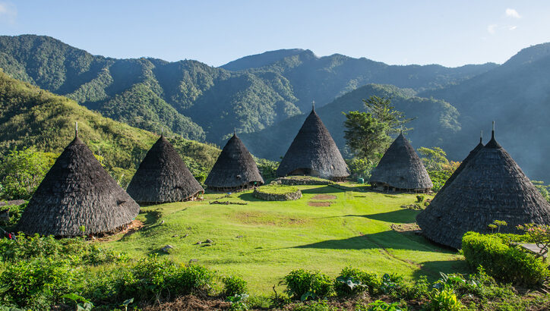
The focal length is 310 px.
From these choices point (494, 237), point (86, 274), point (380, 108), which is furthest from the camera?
point (380, 108)

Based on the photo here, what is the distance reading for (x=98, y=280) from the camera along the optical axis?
6.77m

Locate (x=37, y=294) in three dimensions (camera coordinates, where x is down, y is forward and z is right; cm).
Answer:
(269, 603, -459)

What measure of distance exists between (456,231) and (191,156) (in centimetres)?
4188

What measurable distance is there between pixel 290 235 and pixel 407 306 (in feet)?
21.0

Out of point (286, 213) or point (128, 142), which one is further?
point (128, 142)

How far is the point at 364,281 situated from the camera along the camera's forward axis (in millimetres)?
6664

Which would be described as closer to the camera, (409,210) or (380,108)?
(409,210)

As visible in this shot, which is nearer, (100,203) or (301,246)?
(301,246)

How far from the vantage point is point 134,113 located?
6600 cm

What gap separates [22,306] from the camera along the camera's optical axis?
6000 millimetres

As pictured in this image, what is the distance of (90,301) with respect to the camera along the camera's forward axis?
19.6 ft

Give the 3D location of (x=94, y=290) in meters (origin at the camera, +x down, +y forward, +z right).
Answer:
(2.78, 6.44, -3.72)

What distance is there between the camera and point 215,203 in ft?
61.6

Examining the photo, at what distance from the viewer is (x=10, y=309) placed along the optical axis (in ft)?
17.4

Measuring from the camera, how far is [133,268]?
711 cm

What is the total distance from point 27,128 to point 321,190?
38.2 metres

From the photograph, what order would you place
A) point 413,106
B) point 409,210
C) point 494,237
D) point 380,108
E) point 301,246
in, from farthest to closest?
1. point 413,106
2. point 380,108
3. point 409,210
4. point 301,246
5. point 494,237

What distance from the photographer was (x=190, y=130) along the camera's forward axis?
7738 cm

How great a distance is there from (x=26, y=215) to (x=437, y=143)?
59.8 meters

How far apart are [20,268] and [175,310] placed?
3.14 m

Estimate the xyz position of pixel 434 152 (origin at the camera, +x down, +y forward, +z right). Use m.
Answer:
(-0.41, 37.41, 19.16)

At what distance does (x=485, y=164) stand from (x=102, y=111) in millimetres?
66969
